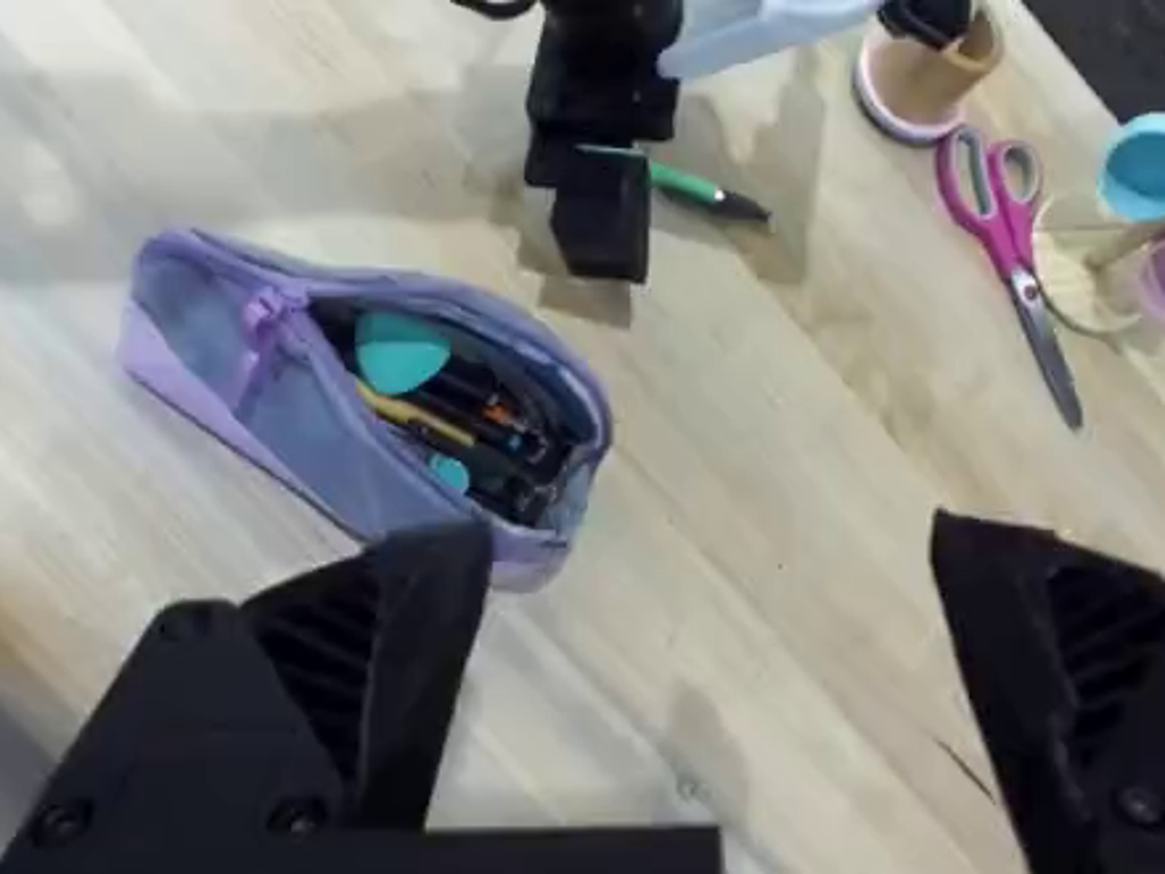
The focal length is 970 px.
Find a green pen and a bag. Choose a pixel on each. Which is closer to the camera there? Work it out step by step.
Green pen: pixel (726, 202), depth: about 55.8 cm
Bag: pixel (244, 316), depth: about 38.3 cm
Compare the depths: 38.3 < 55.8
Closer to the camera: bag
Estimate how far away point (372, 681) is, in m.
0.13
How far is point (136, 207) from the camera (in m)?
0.46
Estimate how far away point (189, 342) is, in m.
0.41
